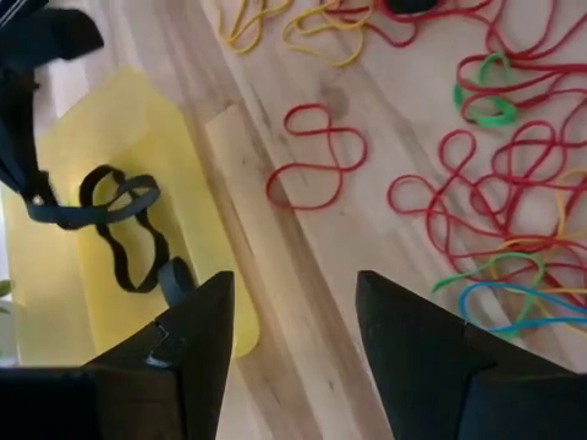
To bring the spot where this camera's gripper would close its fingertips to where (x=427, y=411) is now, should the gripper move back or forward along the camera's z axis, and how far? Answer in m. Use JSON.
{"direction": "back", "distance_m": 0.038}

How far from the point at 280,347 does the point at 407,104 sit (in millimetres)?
189

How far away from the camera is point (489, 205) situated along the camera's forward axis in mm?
240

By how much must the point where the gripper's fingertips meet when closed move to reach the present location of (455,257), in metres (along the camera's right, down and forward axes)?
(0.093, 0.002, 0.132)

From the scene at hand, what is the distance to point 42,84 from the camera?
0.488m

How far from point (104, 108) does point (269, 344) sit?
24.8 cm

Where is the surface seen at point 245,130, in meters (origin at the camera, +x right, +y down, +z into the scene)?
(-0.041, -0.075, 0.331)

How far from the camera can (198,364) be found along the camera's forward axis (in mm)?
66

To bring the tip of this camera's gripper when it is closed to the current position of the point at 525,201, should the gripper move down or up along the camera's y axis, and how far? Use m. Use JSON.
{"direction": "up", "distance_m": 0.031}

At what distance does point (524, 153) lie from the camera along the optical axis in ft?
0.781

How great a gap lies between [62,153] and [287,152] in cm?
22.9

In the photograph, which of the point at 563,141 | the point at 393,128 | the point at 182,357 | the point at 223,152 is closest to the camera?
the point at 182,357

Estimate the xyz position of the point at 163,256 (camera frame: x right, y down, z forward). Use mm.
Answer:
(-111, 31, 329)

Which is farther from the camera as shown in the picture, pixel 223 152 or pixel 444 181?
pixel 223 152

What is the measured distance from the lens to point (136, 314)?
33.8cm

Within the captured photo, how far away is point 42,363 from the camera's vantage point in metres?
0.309

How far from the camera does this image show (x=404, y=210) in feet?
0.856

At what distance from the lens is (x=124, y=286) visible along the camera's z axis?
338mm

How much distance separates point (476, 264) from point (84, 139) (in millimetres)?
347

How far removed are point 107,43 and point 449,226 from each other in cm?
42.2

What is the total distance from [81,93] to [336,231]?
36.0cm

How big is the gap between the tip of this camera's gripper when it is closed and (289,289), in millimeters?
176

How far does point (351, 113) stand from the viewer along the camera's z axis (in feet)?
0.958

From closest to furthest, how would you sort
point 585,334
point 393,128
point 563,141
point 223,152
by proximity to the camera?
point 585,334 → point 563,141 → point 393,128 → point 223,152

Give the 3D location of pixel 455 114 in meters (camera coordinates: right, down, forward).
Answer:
(0.103, -0.068, 0.260)

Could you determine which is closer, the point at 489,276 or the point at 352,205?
the point at 489,276

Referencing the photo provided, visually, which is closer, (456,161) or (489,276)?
(489,276)
